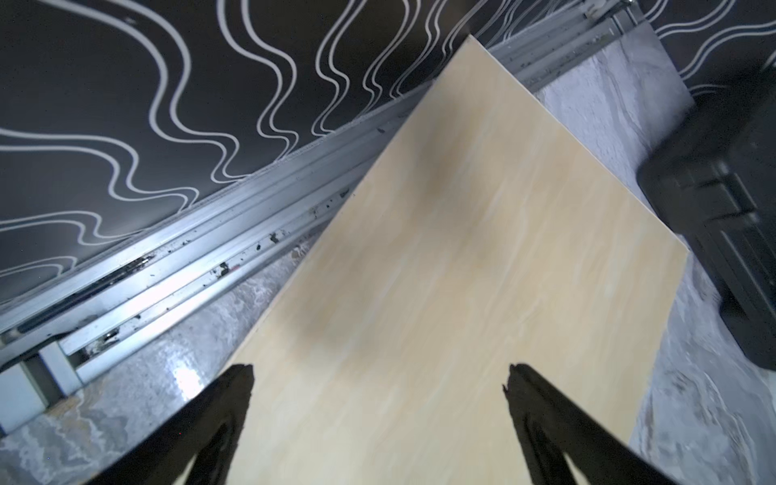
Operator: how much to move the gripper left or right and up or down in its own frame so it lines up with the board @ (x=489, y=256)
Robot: Right by 3.5 inches, then down by 1.3 inches.
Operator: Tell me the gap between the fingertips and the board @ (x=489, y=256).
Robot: 6.3 inches.
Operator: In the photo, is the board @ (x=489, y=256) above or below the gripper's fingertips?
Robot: Above.
